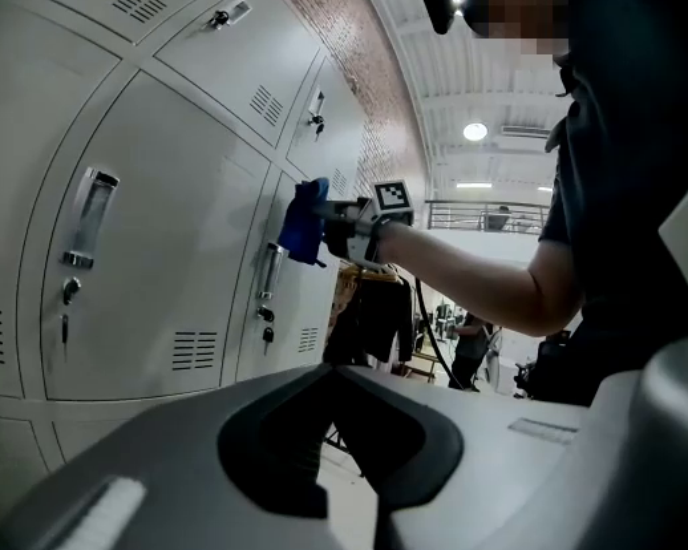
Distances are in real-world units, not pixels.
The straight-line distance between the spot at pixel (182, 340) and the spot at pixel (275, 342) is 0.192 m.
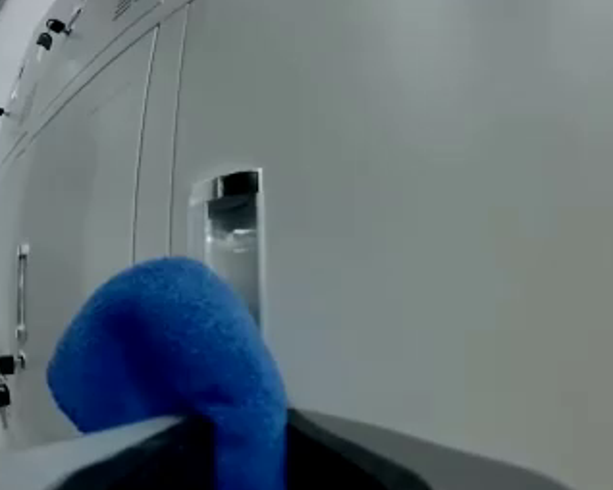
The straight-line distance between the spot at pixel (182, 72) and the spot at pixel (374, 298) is 0.167 m.
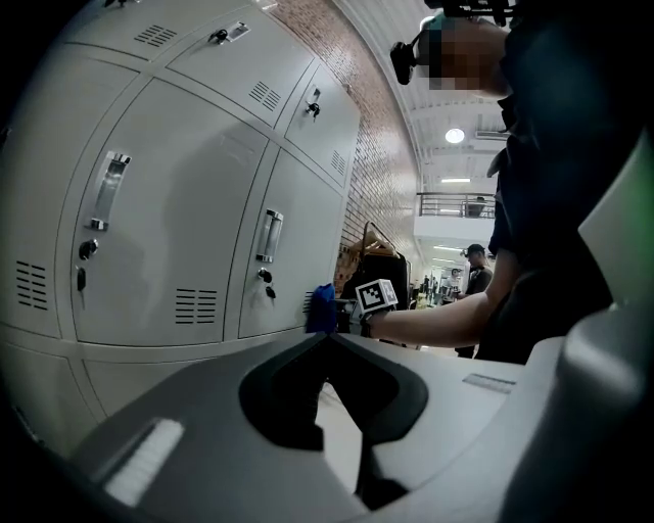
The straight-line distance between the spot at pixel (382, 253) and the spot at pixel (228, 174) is 1.362 m.
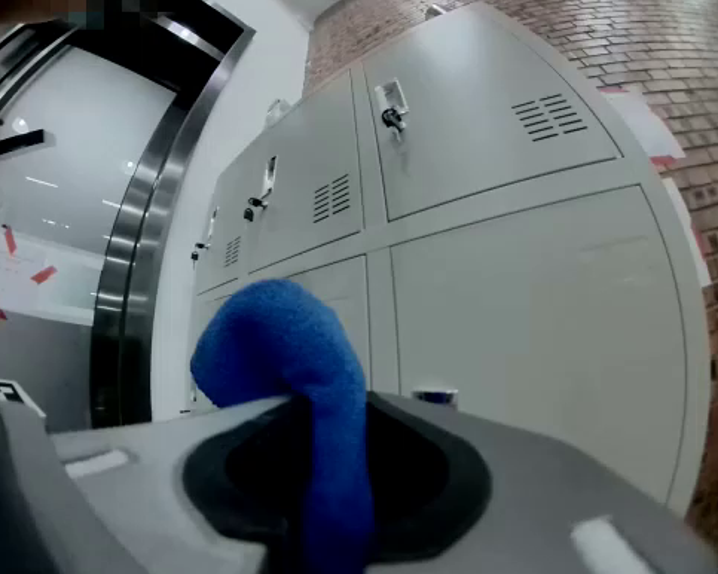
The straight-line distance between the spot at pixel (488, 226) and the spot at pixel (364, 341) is 0.169 m.
